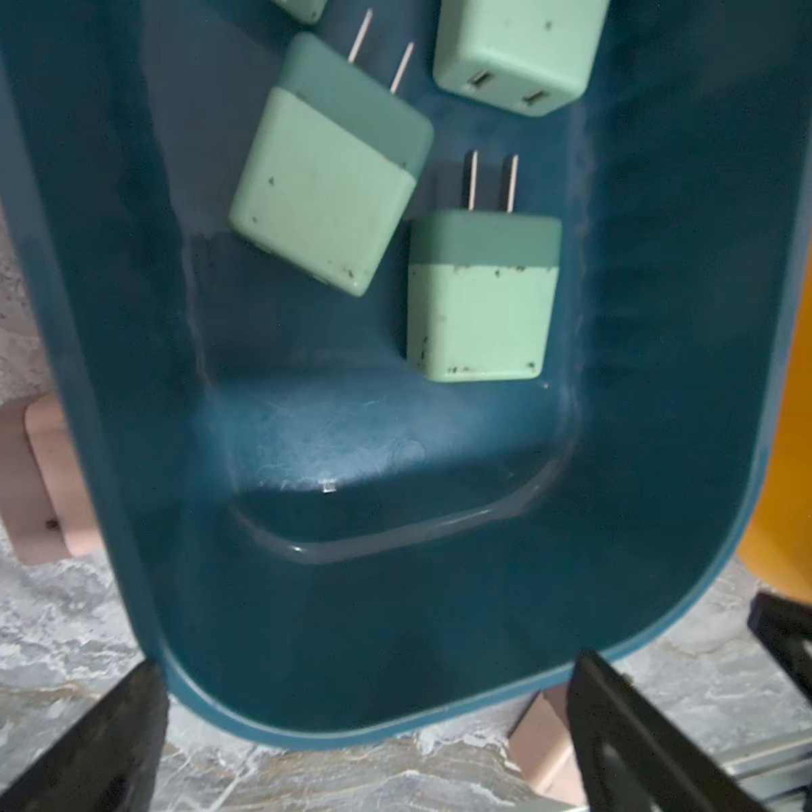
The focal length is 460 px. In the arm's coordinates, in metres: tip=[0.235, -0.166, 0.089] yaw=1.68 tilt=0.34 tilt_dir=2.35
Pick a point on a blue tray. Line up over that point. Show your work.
Blue tray: at (678, 491)
Where the gripper would land: (315, 512)
Gap right in the image ≈ 0.108 m
Gap up in the image ≈ 0.013 m
Image right, in the arm's axes = (cos(yaw), sin(yaw)) = (cos(1.68), sin(1.68)) = (-0.109, 0.994)
Image up, in the arm's axes = (-sin(yaw), cos(yaw)) = (-0.994, -0.109)
Move = gap right · image right + gap up · image up = 0.108 · (-0.109, 0.994) + 0.013 · (-0.994, -0.109) = (-0.025, 0.106) m
Goal = tip + move = (0.235, -0.166) + (-0.025, 0.106) = (0.210, -0.060) m
Length of the move = √((-0.025)² + 0.106²) = 0.109 m
Already lined up (within 0.02 m)? 0.109 ≥ 0.02, so no
